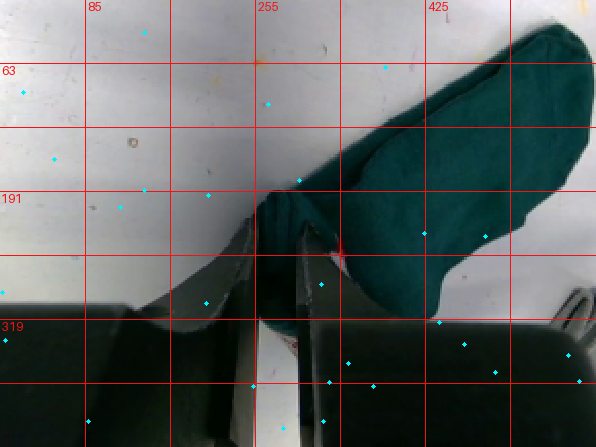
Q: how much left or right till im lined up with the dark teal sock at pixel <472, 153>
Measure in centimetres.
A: right by 7.6 cm
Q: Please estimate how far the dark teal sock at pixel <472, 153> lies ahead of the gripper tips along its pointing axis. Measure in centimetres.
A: roughly 4.3 cm
